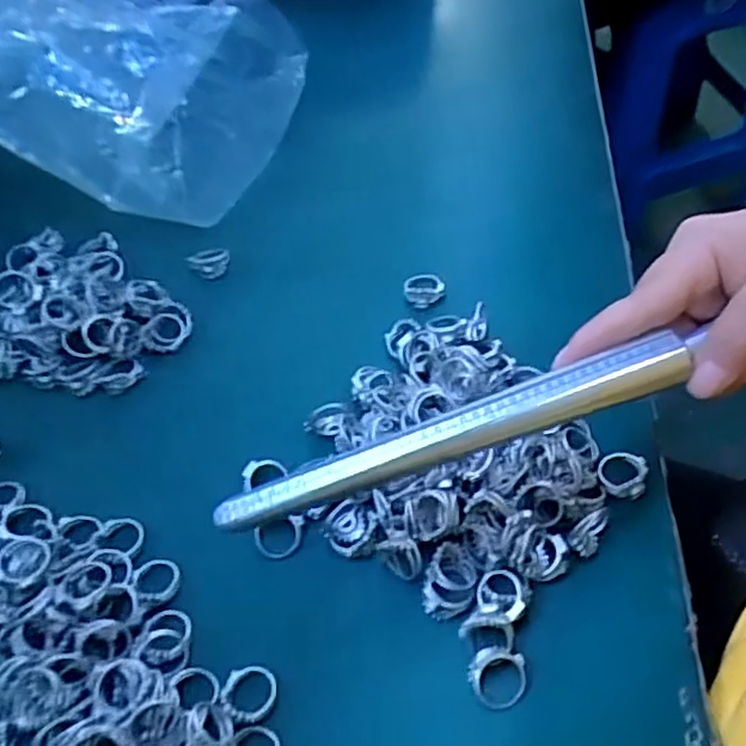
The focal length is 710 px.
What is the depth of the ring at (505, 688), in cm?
28.8
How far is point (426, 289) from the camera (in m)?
0.40
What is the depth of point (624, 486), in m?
0.33
